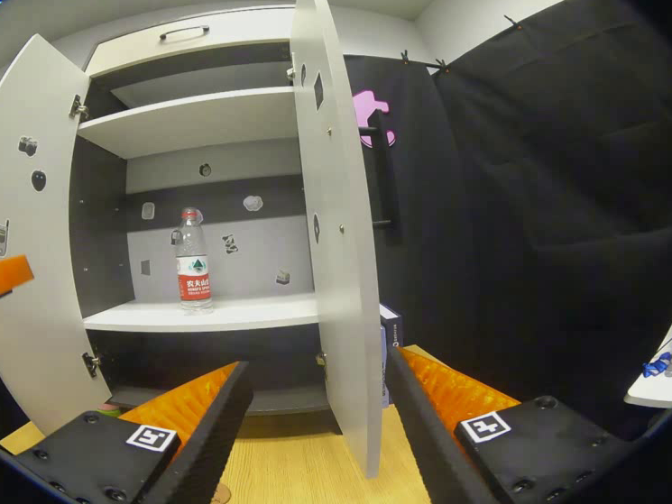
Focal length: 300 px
From the camera, how far is pixel (136, 315) (centimetres)?
50.5 cm.
For the log: distance between pixel (110, 404) and pixel (328, 179) (centimetres)?
69.6 cm.
Pixel (452, 312) — depth (centimetres)?
105.8 cm.
